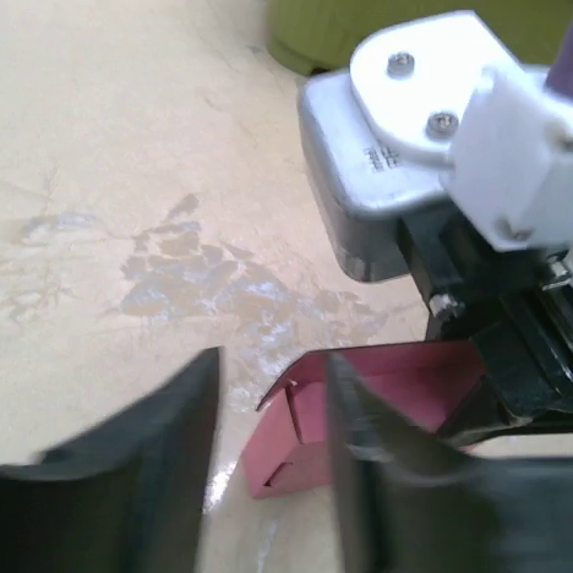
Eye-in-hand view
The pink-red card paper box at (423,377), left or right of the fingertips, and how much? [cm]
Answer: I'd say 6cm to the right.
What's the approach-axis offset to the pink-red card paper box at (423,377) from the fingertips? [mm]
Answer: Around 25mm to go.
